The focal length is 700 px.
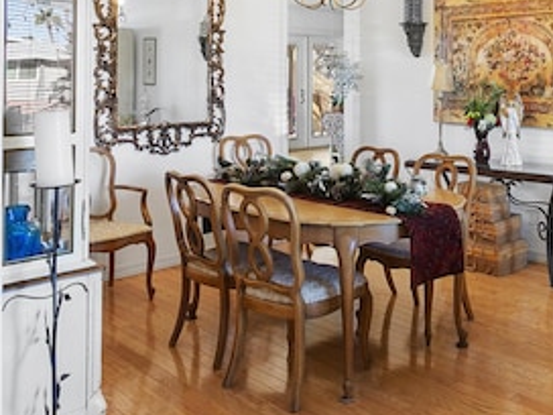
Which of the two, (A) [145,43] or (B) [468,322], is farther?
(A) [145,43]

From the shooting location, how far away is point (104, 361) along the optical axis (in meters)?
3.54

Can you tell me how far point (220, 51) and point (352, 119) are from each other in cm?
154

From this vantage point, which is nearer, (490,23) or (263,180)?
(263,180)

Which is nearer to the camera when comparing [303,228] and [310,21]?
[303,228]

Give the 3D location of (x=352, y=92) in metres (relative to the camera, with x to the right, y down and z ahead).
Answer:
(0.70, -1.04, 6.26)

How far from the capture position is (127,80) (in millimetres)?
4964

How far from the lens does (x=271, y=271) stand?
3.01 metres

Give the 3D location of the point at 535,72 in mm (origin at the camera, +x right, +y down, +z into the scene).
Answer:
(1897, -990, 4869)

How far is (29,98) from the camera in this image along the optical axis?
97.4 inches

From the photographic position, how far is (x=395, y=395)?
300 centimetres

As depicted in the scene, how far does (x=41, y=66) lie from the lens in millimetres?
2479

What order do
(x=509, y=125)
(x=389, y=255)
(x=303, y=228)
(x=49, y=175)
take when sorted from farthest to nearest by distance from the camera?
(x=509, y=125) > (x=389, y=255) > (x=303, y=228) > (x=49, y=175)

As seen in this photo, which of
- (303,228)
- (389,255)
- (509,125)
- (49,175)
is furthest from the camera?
(509,125)

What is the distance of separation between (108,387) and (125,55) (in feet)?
8.20

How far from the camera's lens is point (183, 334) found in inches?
153

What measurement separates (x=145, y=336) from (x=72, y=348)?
1.30 meters

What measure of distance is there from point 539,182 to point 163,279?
263 cm

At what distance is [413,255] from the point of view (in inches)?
121

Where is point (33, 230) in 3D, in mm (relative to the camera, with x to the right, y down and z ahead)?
(-792, 71, 2539)

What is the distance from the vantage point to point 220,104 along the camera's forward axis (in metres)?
5.37

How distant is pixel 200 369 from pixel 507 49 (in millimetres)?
3252

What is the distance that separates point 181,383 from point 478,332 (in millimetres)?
1556
